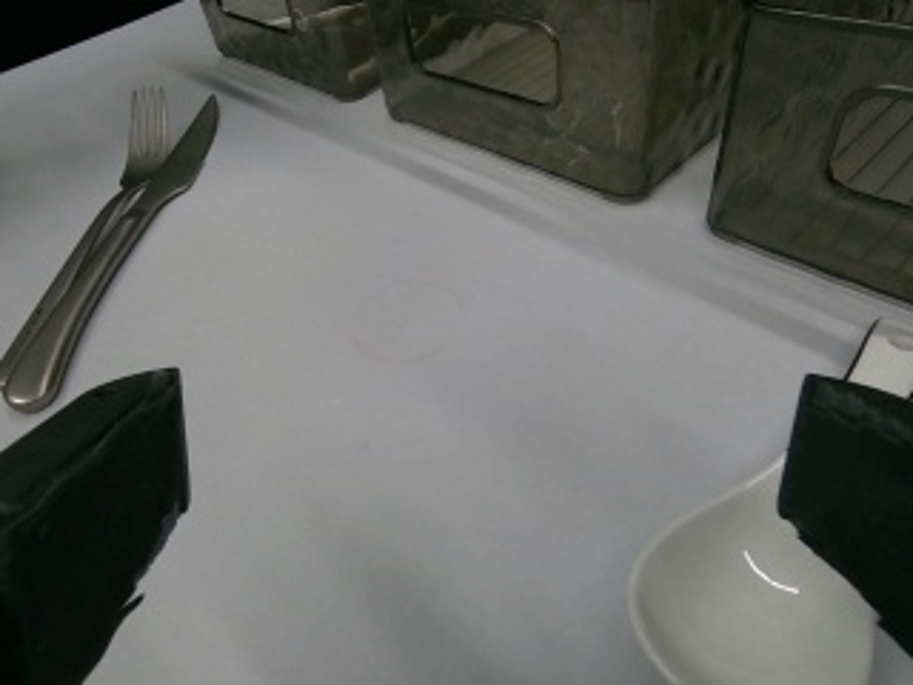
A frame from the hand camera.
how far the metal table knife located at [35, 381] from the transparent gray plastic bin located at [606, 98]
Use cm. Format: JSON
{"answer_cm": 22.9}

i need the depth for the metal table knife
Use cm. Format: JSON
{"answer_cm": 22.4}

